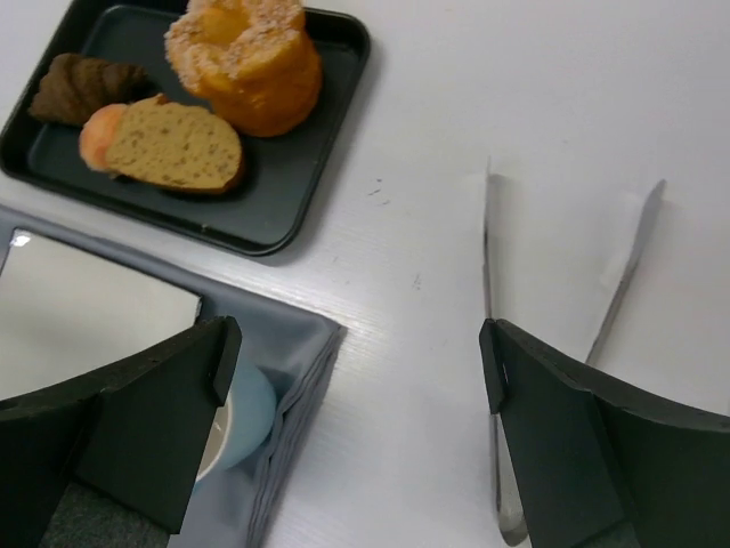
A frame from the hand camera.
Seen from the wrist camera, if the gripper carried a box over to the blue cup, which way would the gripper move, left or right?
left
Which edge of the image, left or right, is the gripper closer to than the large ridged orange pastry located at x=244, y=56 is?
right
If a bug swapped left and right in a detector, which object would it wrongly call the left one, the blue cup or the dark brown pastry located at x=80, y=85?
the blue cup
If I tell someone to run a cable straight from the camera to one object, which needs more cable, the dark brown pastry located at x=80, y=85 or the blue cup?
the dark brown pastry
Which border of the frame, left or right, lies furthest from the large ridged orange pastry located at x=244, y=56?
right
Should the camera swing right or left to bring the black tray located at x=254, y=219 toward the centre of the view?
left
